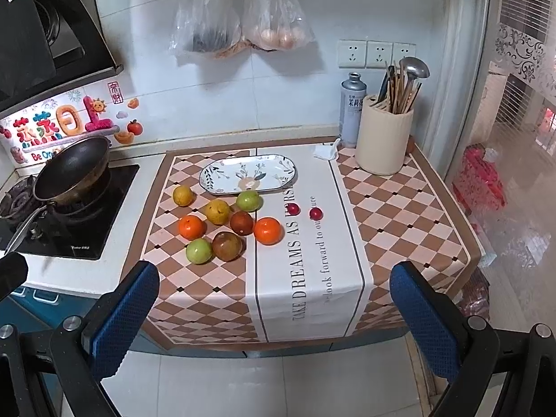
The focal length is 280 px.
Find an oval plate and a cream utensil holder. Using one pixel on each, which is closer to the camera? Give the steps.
Oval plate: pixel (267, 171), depth: about 82.0 cm
Cream utensil holder: pixel (384, 132), depth: about 68.9 cm
Depths: 68.9 < 82.0
Closer: cream utensil holder
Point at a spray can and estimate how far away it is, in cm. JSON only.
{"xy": [352, 88], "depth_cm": 76.7}
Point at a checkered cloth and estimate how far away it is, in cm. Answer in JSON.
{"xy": [402, 219], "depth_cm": 64.9}
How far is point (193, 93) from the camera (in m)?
0.830
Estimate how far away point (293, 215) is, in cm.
69.4
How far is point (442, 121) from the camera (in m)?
0.767
